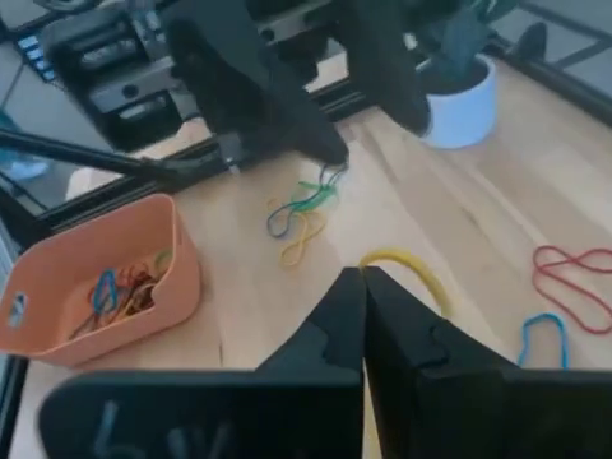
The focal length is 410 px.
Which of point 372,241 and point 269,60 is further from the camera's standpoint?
point 372,241

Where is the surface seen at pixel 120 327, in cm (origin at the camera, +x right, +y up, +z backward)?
(-18.5, -9.7, -41.6)

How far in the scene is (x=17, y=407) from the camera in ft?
1.486

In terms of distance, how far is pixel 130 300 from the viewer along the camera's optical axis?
1.587 ft

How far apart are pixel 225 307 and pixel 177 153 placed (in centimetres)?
30.1

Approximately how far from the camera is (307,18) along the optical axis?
0.583 feet

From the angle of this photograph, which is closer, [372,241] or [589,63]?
[372,241]

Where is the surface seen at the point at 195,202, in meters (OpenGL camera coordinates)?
(-0.156, 0.039, -0.590)

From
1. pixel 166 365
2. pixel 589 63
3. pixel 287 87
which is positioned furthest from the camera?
pixel 589 63

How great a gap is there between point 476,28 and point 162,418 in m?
0.458

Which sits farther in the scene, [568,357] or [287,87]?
[568,357]

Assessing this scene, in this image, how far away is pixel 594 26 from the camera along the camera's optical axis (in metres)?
2.185

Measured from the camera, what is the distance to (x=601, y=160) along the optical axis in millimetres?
426

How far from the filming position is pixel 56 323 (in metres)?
0.493

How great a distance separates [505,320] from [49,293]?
19.70 inches

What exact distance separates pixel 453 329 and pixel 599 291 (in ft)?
1.148

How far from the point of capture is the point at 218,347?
419 millimetres

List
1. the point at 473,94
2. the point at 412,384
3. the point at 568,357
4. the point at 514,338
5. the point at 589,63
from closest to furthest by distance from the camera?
the point at 412,384
the point at 568,357
the point at 514,338
the point at 473,94
the point at 589,63

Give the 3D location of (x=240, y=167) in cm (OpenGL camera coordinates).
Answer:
(-9.6, 9.1, -60.9)

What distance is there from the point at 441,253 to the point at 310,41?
284 millimetres

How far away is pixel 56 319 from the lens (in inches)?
19.52

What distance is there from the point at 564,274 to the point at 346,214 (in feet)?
0.753

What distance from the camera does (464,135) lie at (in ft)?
1.605
